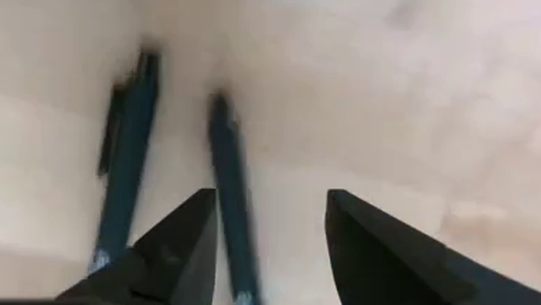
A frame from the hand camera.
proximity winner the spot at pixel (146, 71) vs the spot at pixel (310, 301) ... spot at pixel (146, 71)
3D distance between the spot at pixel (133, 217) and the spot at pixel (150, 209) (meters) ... 0.006
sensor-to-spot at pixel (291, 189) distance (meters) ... 0.153
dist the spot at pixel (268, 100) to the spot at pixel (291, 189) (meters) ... 0.031
